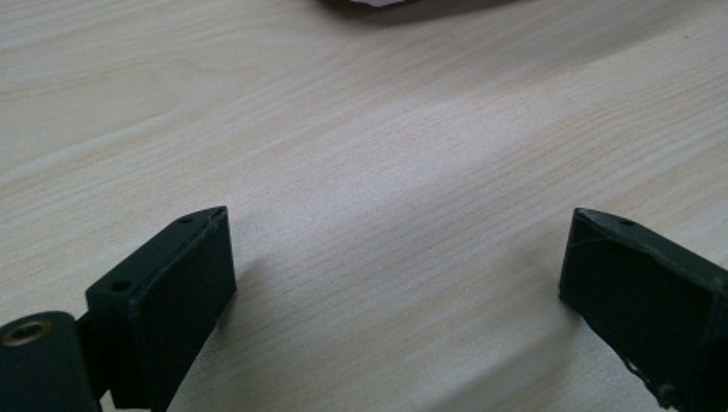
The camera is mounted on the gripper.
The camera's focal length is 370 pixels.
* **pixel (170,114) vs pixel (634,260) nearer:** pixel (634,260)
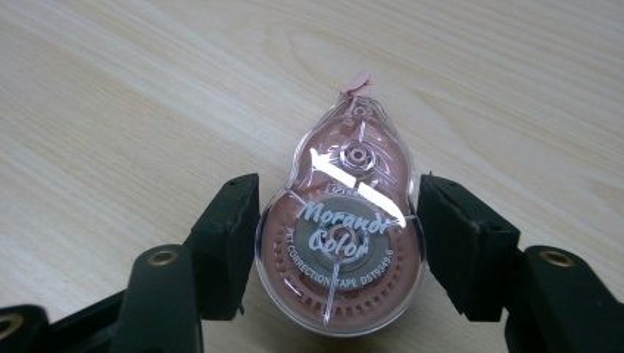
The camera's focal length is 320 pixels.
* **pixel (508,258) vs pixel (328,83) nearer:** pixel (508,258)
